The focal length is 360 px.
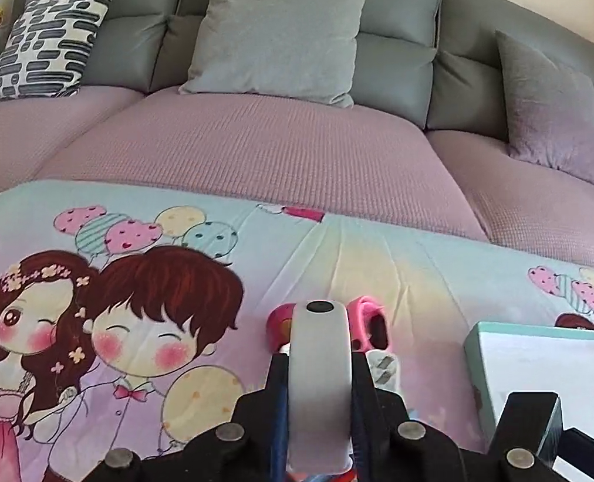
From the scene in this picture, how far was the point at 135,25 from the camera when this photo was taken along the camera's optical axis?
85.6cm

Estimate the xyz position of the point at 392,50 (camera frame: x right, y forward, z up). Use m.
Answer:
(0.257, 0.877, 0.534)

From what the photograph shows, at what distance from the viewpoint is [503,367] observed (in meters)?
0.28

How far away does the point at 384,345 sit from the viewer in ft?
0.92

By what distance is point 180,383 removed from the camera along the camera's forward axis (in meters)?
0.24

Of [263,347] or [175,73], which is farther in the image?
[175,73]

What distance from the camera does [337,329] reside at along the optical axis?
0.11m

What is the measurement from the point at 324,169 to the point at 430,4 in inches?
30.67

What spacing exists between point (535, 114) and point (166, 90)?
3.124 feet

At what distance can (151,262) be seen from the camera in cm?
32.9

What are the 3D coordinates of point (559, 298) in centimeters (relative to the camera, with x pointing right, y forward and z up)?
(33.6, 37.1, -6.7)

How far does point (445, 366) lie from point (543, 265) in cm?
27.3

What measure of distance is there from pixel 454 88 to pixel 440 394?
35.44 inches

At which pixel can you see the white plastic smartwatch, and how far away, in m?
(319, 384), 0.098 m

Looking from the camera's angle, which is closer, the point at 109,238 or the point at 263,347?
the point at 263,347

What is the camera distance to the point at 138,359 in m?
0.25

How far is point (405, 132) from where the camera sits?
792 mm

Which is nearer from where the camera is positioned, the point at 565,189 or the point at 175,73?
the point at 565,189
